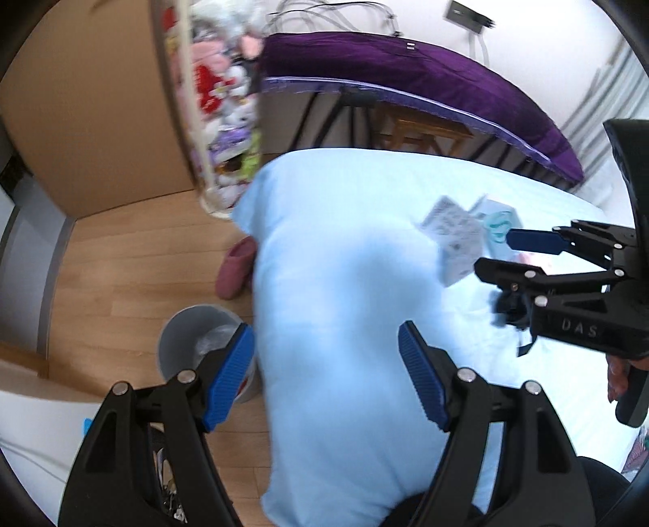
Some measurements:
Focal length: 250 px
Okay, the grey bin at pixel x=182, y=336 versus the printed paper wrapper at pixel x=454, y=239: which one's closer to the camera?
The printed paper wrapper.
So which is further, the pink slipper at pixel x=235, y=271 or the teal-printed packet at pixel x=501, y=221?
The pink slipper.
Point x=463, y=363 and point x=357, y=103: which of them is farther from the lens?
Point x=357, y=103.
How far away does point x=271, y=228 sit from the point where this was shot? Give it in millimetres.
352mm.
